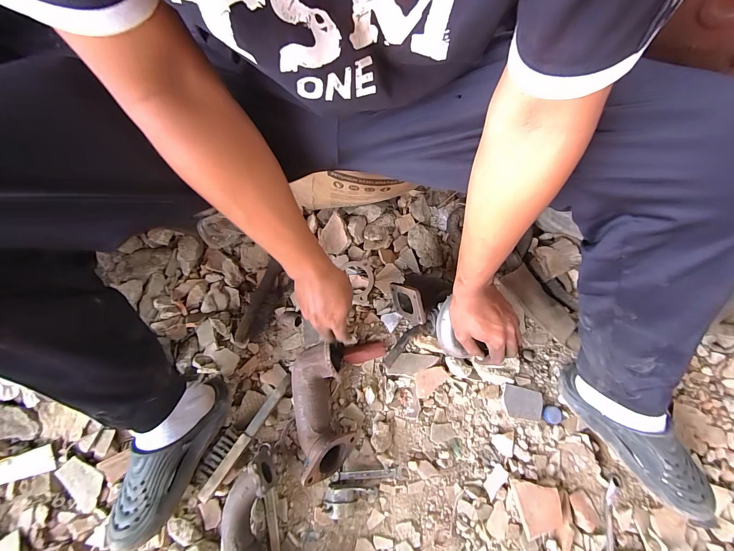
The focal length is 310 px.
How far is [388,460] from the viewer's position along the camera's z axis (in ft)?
1.890

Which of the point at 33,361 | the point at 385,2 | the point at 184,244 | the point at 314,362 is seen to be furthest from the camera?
the point at 184,244

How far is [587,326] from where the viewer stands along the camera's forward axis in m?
0.520

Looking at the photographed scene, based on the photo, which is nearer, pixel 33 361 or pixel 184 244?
pixel 33 361

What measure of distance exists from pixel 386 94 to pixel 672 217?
0.316 m

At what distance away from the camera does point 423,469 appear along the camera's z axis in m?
0.571

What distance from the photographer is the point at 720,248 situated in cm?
31.6

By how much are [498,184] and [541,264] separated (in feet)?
1.328

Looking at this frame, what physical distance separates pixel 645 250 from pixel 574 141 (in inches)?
8.29

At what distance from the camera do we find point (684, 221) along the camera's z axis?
317 mm

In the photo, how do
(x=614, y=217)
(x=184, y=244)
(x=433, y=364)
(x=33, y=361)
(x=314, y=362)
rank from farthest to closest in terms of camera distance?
1. (x=184, y=244)
2. (x=433, y=364)
3. (x=314, y=362)
4. (x=614, y=217)
5. (x=33, y=361)

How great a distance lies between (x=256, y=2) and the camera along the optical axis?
193 millimetres

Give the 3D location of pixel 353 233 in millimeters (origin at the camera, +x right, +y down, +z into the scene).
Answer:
(-29, -92, 684)

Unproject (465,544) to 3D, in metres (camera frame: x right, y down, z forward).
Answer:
(0.166, 0.455, 0.531)

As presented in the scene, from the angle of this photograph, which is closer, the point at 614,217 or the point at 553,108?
the point at 553,108

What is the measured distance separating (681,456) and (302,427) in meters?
0.625

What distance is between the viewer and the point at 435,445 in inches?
22.84

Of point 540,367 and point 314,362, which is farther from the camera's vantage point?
point 540,367

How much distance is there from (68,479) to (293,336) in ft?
1.466

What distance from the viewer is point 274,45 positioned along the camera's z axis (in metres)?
0.213

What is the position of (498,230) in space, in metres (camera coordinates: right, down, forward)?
(0.142, -0.049, 0.339)

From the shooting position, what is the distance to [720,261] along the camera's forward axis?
0.325m

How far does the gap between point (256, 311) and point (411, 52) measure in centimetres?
52.1
